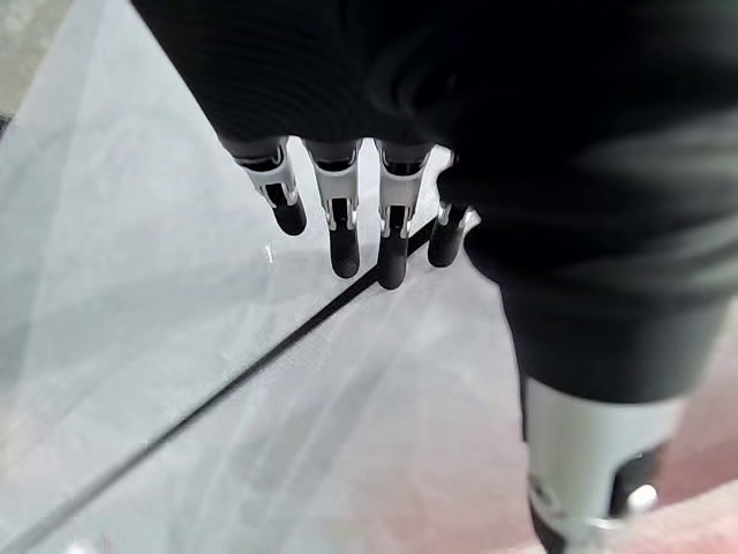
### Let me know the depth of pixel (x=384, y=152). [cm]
Around 12 cm.

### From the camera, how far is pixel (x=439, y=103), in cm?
Around 6 cm.

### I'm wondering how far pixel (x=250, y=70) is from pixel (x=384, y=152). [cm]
Around 6 cm.

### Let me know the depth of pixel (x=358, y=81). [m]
Around 0.07 m.

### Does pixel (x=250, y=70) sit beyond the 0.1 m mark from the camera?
No.

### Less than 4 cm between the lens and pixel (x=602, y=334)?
No.

